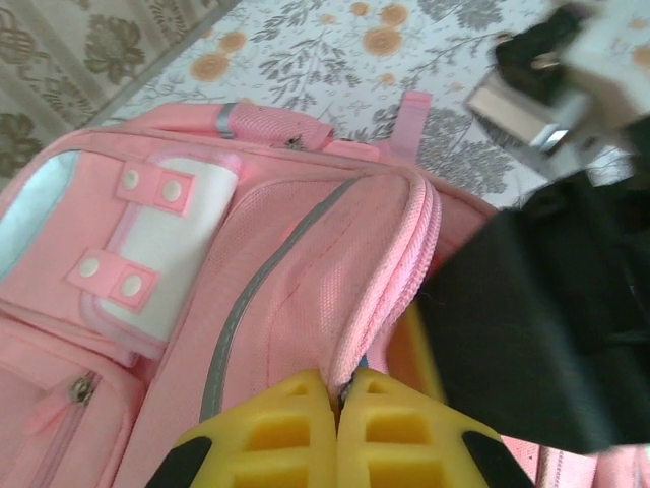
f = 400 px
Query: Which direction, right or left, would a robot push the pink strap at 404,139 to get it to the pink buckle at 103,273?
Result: Left
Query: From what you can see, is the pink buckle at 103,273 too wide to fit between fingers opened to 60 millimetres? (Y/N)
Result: N
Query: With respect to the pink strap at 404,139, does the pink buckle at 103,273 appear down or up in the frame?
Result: Down
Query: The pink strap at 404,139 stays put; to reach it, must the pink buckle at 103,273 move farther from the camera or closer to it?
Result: Farther
